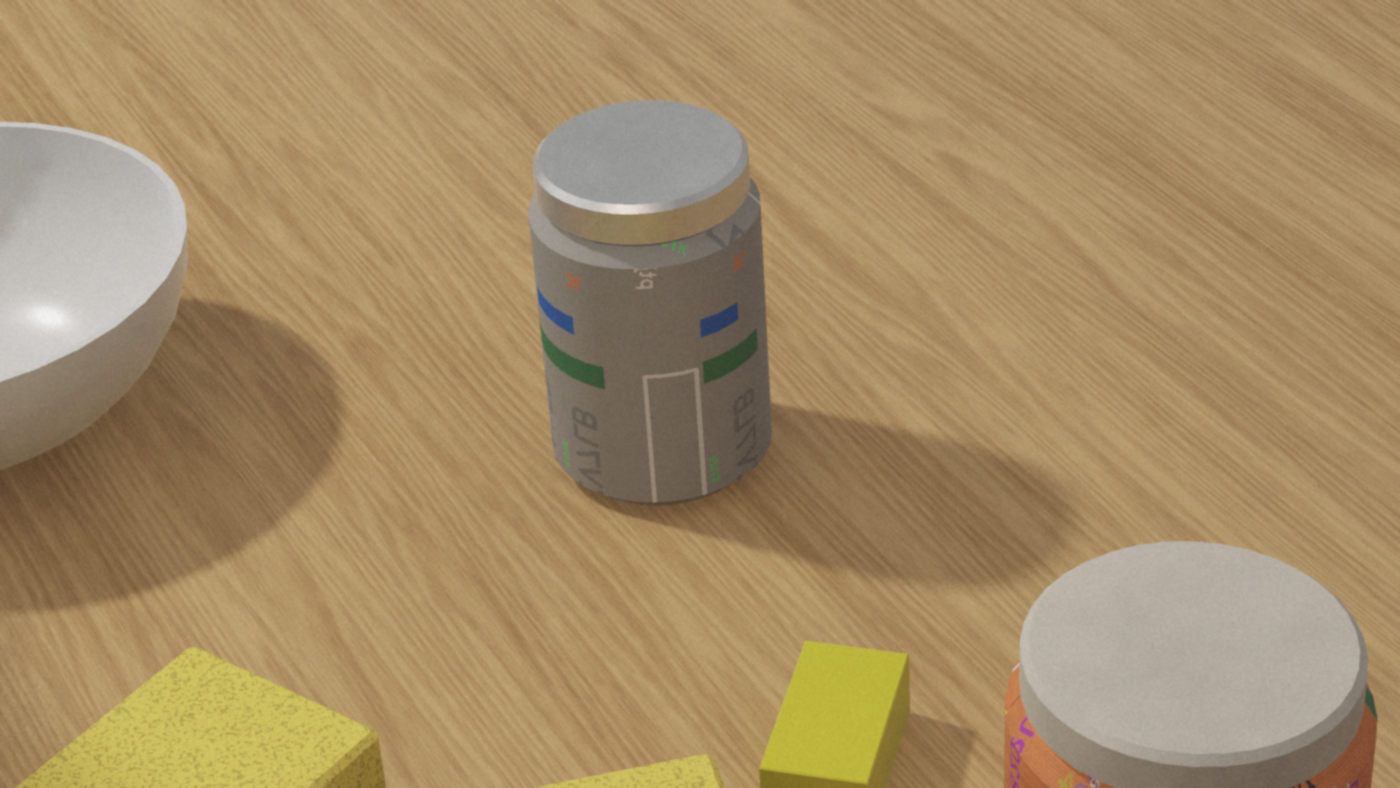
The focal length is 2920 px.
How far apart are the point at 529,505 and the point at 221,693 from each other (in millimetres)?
157

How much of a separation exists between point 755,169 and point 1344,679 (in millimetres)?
503

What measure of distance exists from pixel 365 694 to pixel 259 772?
0.085 meters

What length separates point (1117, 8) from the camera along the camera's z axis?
3.979ft

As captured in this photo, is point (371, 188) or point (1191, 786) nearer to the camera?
point (1191, 786)

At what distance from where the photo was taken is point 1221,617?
68.0 cm

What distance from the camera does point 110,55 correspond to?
4.028 feet

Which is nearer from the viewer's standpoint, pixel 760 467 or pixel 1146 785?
pixel 1146 785

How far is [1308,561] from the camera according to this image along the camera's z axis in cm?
91.2

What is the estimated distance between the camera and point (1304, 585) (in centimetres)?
68.8

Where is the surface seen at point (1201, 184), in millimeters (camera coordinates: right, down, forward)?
(188, -79, 1097)

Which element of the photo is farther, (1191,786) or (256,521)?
(256,521)

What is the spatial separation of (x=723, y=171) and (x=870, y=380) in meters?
0.134

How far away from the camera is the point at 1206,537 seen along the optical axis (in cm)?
92.5

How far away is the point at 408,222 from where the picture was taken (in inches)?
43.54

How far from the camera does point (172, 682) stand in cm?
83.7

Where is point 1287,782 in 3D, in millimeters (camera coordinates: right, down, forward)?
(131, 86, 650)
